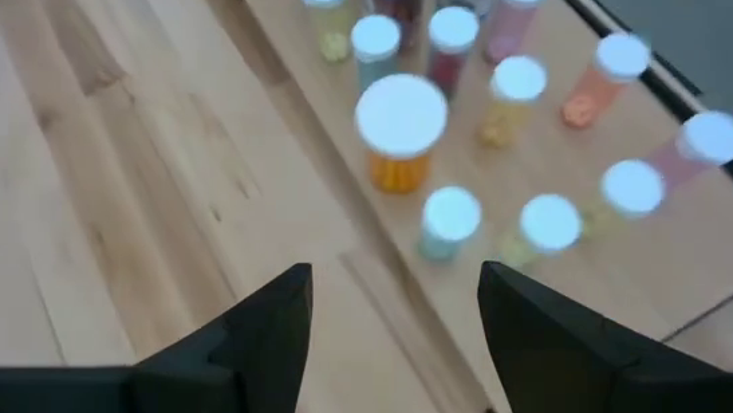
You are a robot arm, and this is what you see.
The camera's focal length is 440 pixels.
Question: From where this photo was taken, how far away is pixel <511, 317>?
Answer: 0.088 metres

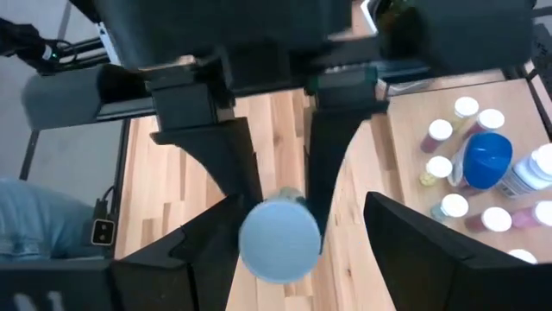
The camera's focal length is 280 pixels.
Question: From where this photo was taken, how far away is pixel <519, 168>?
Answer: 0.318 metres

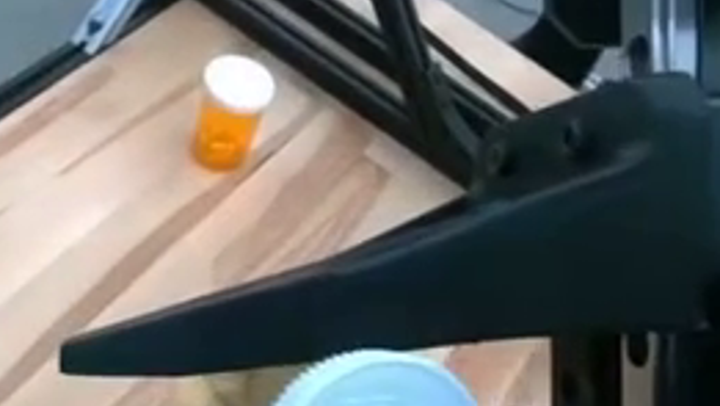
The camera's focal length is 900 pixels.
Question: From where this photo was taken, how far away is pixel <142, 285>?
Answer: 0.529 metres

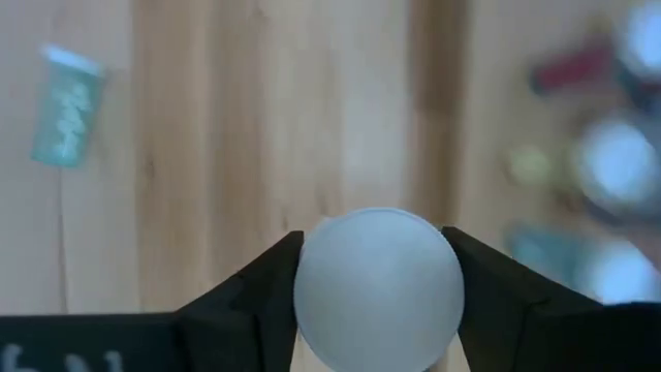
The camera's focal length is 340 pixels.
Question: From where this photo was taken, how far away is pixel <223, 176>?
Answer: 0.212 metres

